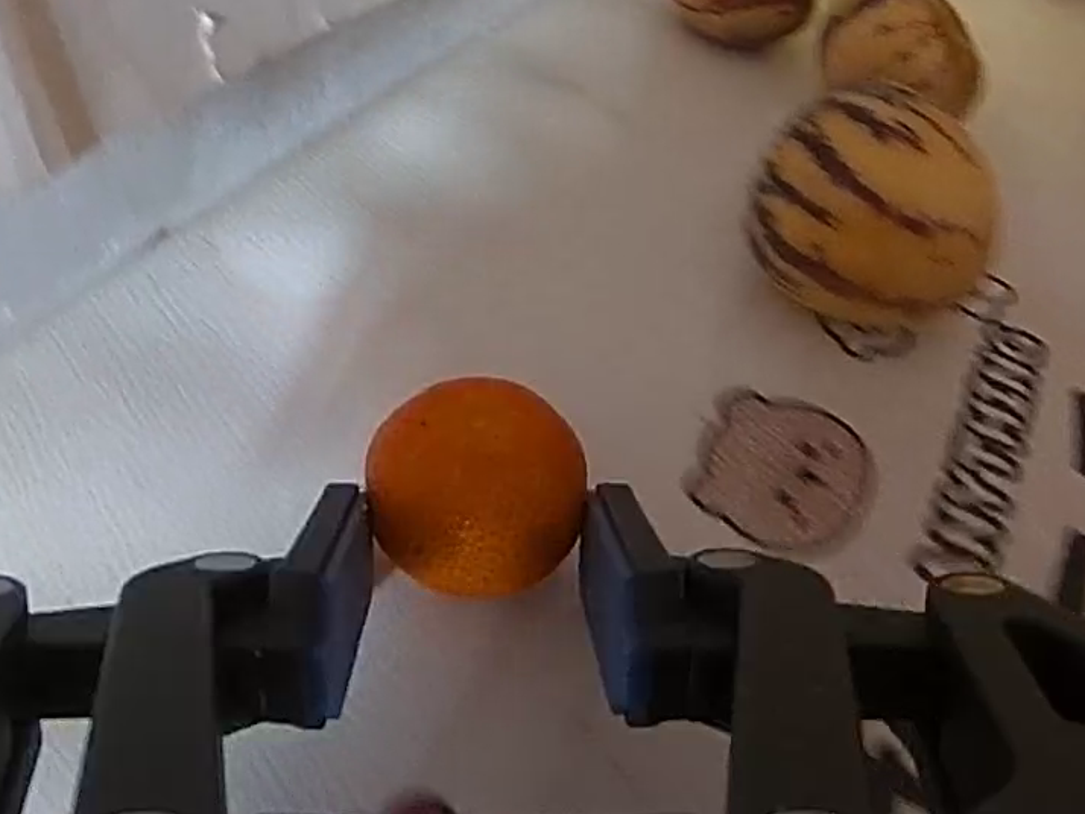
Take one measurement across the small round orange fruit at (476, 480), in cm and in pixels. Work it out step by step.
True size ≈ 2.9 cm
Opposite edges: (476, 377), (476, 596)
Size in pixels = 596 - 377 = 219 px
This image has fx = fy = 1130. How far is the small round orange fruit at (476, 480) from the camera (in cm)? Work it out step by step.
Depth = focal length × true size / size in pixels = 1130 × 2.9 / 219 = 15.0 cm
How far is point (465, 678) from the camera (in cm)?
15.3
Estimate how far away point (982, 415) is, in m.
0.209
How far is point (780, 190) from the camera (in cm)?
21.0
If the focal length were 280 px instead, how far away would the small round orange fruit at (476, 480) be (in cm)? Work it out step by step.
Depth = focal length × true size / size in pixels = 280 × 2.9 / 219 = 3.7 cm
